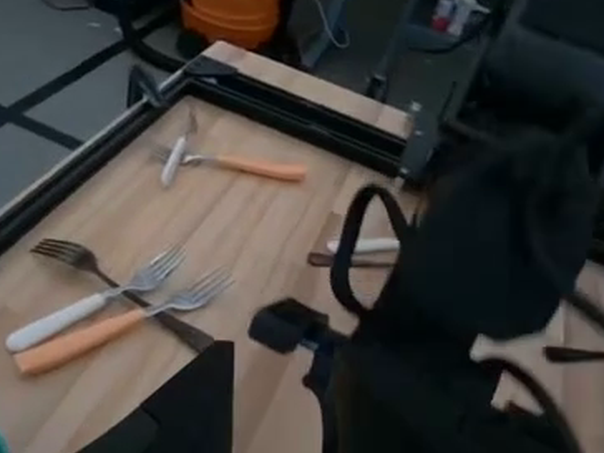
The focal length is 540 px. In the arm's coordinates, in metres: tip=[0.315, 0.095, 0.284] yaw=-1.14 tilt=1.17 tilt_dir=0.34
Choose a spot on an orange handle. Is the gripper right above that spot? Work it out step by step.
Orange handle: at (38, 359)
Where the gripper would land: below the picture
Error right in the picture: about -0.121 m
Error up in the picture: about 0.197 m
Picture right, in the arm's axes = (cos(yaw), sin(yaw)) = (cos(-1.14), sin(-1.14)) = (0.418, -0.909)
Picture up, in the arm's axes = (-sin(yaw), cos(yaw)) = (0.909, 0.418)
Move = error right * picture right + error up * picture up = -0.121 * (0.418, -0.909) + 0.197 * (0.909, 0.418) = (0.128, 0.192) m
Target = tip + move = (0.315, 0.095) + (0.128, 0.192) = (0.443, 0.287) m
Length of the move = sqrt(0.128^2 + 0.192^2) = 0.231 m
Lined up (within 0.02 m)? 0.231 >= 0.02, so no
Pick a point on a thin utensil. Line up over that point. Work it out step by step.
Thin utensil: at (65, 251)
Where the gripper would land: below the picture
Error right in the picture: about -0.127 m
Error up in the picture: about 0.311 m
Picture right, in the arm's axes = (cos(yaw), sin(yaw)) = (cos(-1.14), sin(-1.14)) = (0.418, -0.909)
Picture up, in the arm's axes = (-sin(yaw), cos(yaw)) = (0.909, 0.418)
Move = error right * picture right + error up * picture up = -0.127 * (0.418, -0.909) + 0.311 * (0.909, 0.418) = (0.230, 0.245) m
Target = tip + move = (0.315, 0.095) + (0.230, 0.245) = (0.545, 0.340) m
Length of the move = sqrt(0.230^2 + 0.245^2) = 0.336 m
Lined up before moving (within 0.02 m)? 0.336 >= 0.02, so no
